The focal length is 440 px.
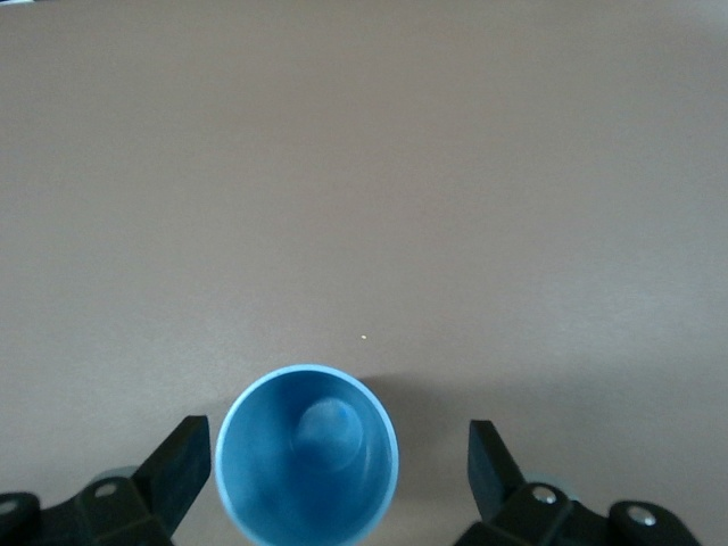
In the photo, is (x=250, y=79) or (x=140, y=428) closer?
(x=140, y=428)

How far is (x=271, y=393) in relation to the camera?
0.674 ft

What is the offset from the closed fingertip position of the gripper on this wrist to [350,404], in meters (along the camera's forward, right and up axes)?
(0.106, 0.000, -0.015)

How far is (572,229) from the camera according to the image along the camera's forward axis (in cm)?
32.2

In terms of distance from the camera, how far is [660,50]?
1.195ft

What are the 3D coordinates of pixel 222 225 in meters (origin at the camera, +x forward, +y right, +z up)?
(0.317, -0.104, 0.037)

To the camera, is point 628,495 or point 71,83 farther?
point 71,83

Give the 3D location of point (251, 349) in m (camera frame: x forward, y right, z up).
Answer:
(0.295, -0.077, -0.048)

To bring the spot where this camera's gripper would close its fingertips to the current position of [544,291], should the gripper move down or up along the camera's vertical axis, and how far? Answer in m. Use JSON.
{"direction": "up", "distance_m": 0.053}

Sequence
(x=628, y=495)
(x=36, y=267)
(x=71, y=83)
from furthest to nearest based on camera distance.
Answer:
(x=71, y=83) > (x=36, y=267) > (x=628, y=495)

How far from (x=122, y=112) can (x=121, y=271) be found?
0.129 meters

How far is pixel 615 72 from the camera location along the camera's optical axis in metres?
0.358

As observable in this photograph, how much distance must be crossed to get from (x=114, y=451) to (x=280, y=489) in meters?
0.132

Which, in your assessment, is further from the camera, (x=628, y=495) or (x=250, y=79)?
(x=250, y=79)

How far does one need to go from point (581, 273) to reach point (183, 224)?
287mm

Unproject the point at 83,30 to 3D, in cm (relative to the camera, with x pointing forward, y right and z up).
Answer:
(35.7, -23.2, 20.2)

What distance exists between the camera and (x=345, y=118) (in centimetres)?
34.1

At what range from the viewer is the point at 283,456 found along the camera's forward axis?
0.252 meters

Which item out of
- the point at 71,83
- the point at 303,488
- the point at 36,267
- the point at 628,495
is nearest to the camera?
the point at 303,488

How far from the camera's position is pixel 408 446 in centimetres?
28.2

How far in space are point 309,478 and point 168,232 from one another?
194 millimetres

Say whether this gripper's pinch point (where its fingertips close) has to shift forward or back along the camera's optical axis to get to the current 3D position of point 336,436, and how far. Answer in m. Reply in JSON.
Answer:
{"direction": "forward", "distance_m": 0.110}

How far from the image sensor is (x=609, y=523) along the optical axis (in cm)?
9.9

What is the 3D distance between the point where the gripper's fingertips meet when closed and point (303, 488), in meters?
0.091

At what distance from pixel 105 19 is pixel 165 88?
0.086 metres

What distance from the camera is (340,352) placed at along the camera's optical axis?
0.296 metres

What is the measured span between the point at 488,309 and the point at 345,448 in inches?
5.22
